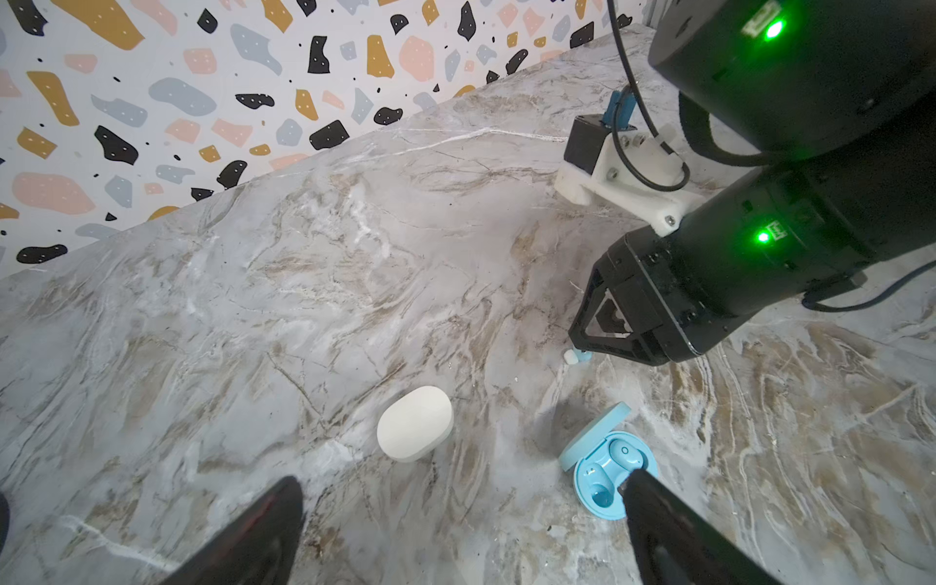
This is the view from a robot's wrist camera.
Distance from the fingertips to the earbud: 17.3 centimetres.
